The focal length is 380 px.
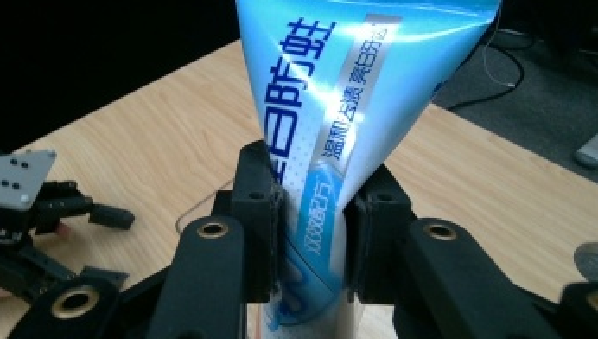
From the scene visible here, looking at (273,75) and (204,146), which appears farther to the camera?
(204,146)

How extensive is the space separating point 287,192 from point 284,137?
12mm

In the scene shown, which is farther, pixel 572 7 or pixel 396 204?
pixel 572 7

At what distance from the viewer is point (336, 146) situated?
81 mm

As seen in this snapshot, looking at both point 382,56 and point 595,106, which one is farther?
point 595,106

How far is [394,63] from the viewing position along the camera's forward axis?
0.257ft

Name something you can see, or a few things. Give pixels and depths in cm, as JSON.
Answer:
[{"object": "tube", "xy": [358, 73], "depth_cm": 8.0}]

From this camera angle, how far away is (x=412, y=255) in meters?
0.073

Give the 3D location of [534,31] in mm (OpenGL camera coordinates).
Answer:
(1024, 600, -1679)

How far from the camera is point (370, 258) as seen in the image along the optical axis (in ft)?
0.270

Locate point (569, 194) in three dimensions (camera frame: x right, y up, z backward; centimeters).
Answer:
(25.6, -2.3, -37.3)

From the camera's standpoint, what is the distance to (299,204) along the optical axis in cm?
8.4

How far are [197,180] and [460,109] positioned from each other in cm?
122.7

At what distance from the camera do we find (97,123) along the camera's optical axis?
1.592ft

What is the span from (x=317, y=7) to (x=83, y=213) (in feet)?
1.122

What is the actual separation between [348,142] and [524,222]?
0.342 meters

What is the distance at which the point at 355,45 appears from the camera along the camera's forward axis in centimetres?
8.1

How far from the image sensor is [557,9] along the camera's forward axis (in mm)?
1359
